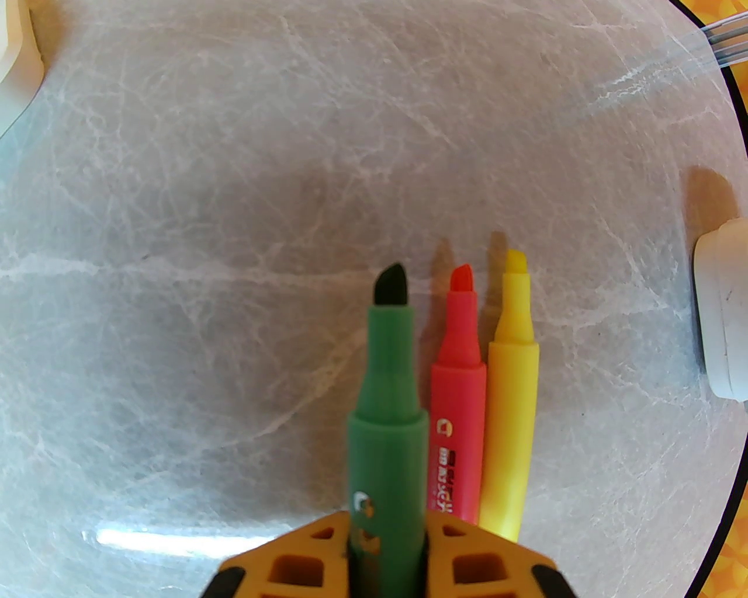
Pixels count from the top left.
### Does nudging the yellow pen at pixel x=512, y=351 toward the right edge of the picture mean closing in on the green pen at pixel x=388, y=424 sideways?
no

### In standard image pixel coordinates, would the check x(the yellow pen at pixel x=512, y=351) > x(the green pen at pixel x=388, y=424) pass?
yes

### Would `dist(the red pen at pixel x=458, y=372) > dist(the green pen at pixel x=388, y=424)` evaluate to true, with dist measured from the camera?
yes

